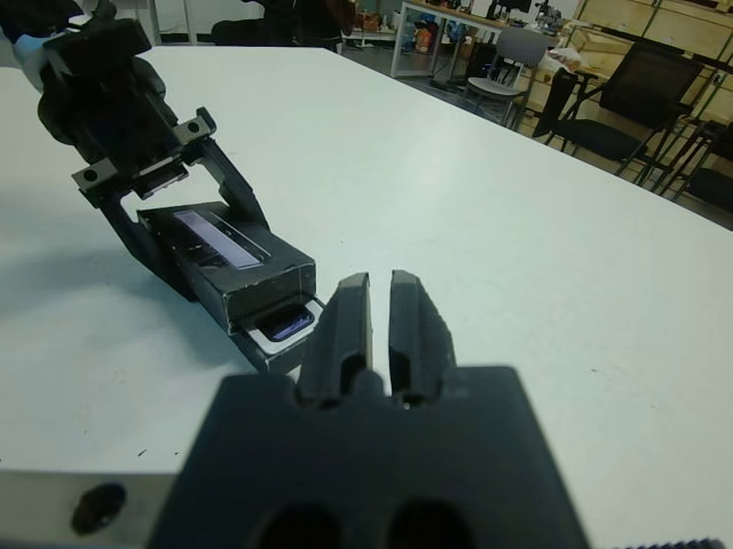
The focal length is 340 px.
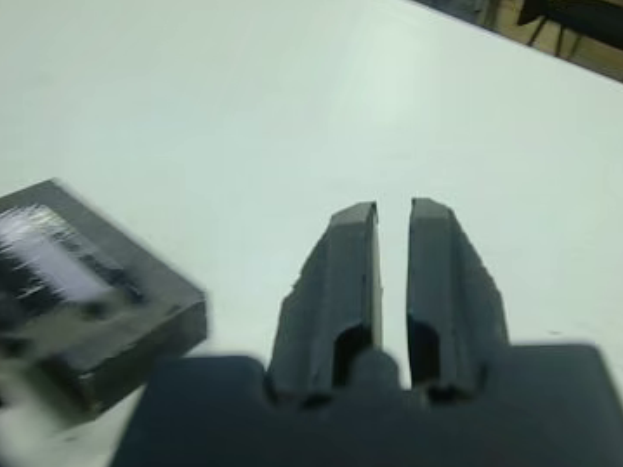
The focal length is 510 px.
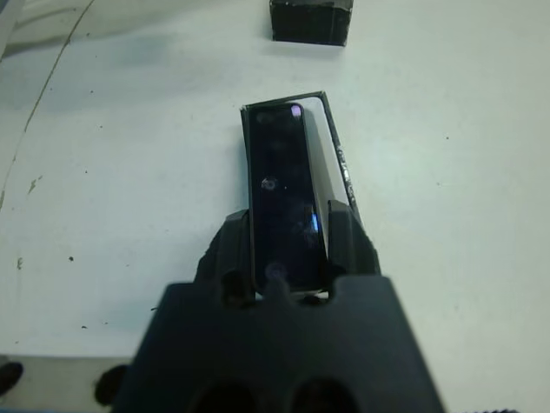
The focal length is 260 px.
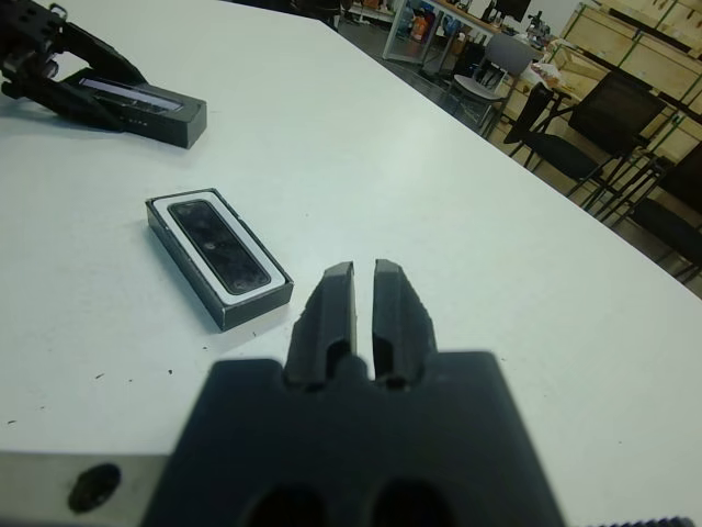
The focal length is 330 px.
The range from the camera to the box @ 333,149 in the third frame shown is 5.2 inches.
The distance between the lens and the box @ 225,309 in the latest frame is 7.3 inches.
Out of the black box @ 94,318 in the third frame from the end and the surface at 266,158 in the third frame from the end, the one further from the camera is the surface at 266,158 in the third frame from the end.
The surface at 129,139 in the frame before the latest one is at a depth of 7.0 inches.
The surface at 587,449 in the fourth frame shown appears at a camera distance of 9.0 inches.
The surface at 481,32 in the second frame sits 24.6 inches from the camera.
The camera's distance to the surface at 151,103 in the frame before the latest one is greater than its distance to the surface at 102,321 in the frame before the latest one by 2.1 inches.
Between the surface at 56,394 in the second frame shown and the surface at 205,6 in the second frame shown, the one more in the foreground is the surface at 56,394 in the second frame shown.
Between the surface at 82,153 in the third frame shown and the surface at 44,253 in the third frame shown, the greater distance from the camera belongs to the surface at 82,153 in the third frame shown.
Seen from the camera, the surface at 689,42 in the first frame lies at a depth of 90.0 inches.
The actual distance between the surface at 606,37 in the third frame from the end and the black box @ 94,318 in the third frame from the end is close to 101.3 inches.
